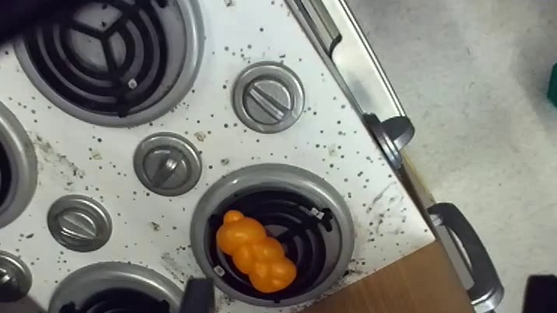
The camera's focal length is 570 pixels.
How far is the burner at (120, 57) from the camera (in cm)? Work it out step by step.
Real size ≈ 13.0 cm
Opposite edges: (50, 100), (198, 10)
Size in the image = √((198 - 50)² + (100 - 10)²) = 173 px
Distance from the camera = focal length · real size / size in the image = 570 · 13.0 / 173 = 42.8 cm
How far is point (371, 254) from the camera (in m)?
0.484
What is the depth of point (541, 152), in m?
1.063
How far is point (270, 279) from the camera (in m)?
0.448
